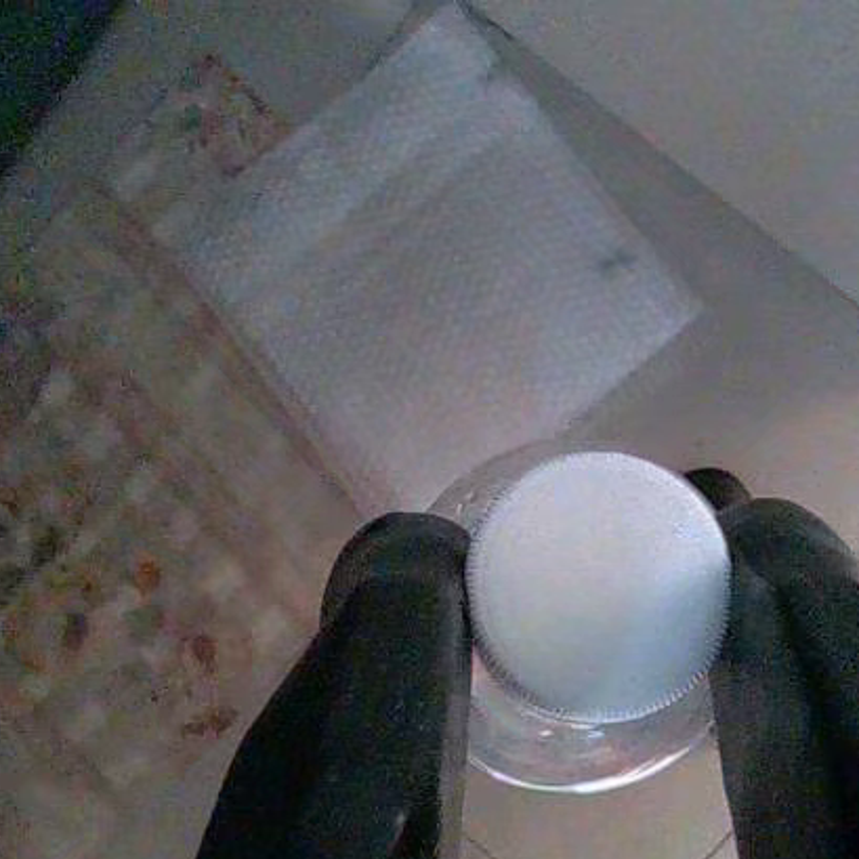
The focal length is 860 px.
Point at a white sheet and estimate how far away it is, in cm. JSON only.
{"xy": [416, 271], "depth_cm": 62.3}
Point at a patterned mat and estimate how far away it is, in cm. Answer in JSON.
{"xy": [38, 526], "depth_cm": 68.8}
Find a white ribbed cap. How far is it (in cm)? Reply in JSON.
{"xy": [597, 584], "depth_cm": 8.6}
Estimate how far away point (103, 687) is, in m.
0.69
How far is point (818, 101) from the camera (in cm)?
39.5
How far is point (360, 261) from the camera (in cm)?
63.0
